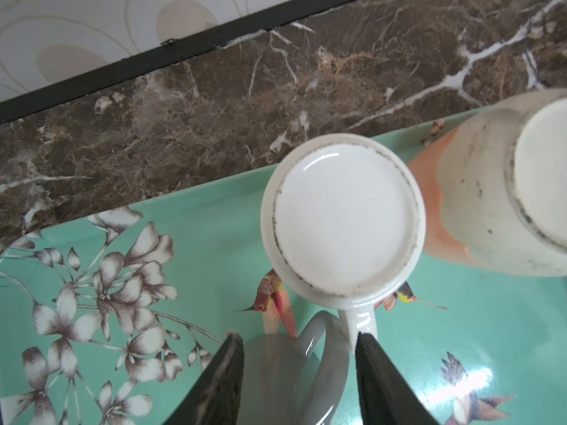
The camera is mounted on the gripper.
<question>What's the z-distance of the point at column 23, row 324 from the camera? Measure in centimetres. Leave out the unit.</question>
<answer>20.4</answer>
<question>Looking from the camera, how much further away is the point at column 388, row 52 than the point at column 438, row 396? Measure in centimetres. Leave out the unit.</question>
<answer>2.7</answer>
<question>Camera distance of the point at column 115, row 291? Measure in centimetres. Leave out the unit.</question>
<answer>20.2</answer>
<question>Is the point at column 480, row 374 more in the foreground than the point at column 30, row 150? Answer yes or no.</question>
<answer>Yes.</answer>
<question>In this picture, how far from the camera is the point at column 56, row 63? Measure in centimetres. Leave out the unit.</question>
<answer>23.1</answer>
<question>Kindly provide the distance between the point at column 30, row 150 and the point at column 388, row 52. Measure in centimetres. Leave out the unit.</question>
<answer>32.1</answer>
